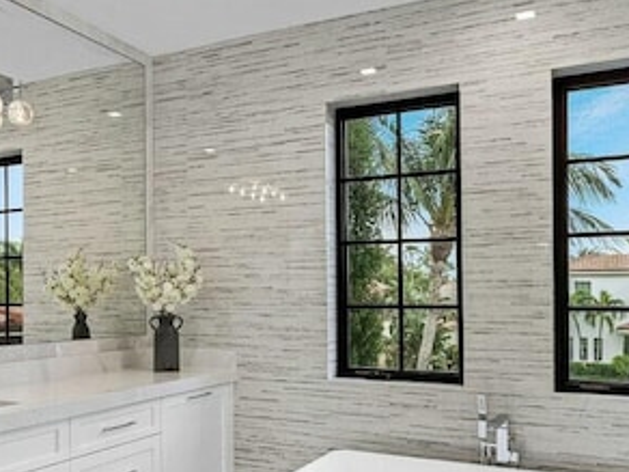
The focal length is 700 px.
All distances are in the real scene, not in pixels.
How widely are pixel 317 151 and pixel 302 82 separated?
0.37 m

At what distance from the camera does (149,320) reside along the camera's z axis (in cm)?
402

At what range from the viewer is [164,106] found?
13.3 ft

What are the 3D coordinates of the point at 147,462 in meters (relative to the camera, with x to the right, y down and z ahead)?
(-0.77, 1.04, 3.07)

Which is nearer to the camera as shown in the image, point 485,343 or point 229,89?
point 485,343

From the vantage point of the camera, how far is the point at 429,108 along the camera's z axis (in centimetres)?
362

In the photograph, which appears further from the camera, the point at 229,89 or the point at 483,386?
the point at 229,89

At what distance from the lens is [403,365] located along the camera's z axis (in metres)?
3.56

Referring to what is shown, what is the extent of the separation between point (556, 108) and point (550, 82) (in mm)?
161

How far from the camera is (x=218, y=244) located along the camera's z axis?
3854 millimetres

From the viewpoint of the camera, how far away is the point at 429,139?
3.63 meters

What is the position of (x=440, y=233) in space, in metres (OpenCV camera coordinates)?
(0.61, 0.00, 3.55)

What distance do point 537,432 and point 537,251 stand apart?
80 cm

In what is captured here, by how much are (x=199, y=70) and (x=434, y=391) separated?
216 centimetres

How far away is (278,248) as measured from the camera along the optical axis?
3.70 meters

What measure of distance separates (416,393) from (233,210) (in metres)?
1.38

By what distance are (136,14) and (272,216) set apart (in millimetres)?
1211

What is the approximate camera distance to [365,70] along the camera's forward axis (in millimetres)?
3581

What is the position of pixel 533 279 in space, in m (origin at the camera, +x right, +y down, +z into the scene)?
(0.96, 0.20, 3.19)

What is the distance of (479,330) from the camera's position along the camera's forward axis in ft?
10.7
